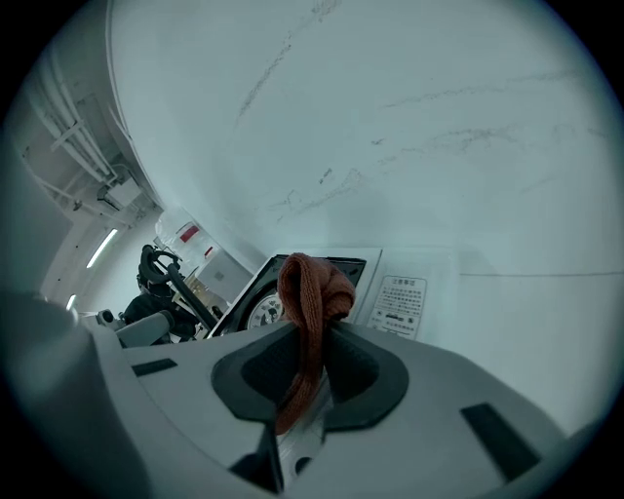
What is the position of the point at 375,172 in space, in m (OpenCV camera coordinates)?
(0.061, -0.077, 0.128)

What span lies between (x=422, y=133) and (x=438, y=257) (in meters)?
0.109

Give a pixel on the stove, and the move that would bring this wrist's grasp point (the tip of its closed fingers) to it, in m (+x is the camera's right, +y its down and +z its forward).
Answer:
(264, 303), offset (-0.067, 0.028, 0.105)

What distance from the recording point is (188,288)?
444 mm

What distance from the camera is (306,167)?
0.166m

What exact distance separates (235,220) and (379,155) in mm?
450

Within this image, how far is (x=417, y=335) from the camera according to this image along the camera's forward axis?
3.26 inches

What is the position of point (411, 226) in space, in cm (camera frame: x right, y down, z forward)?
(11.2, -2.7, 14.9)

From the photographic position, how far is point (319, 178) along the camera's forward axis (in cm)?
17.1

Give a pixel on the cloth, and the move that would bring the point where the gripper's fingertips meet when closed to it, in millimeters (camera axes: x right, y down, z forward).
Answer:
[310,293], offset (5, -25, -15)

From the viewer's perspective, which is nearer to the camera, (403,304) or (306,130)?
(403,304)

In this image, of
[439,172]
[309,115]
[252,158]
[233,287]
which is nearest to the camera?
[439,172]

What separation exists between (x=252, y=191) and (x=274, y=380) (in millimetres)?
293

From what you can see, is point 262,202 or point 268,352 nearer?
point 268,352

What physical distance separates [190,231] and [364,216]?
1.211 meters

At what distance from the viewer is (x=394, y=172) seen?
118 mm

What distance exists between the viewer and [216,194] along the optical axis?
1.199 feet

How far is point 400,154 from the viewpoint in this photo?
104mm

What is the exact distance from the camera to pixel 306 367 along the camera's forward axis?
8.7cm
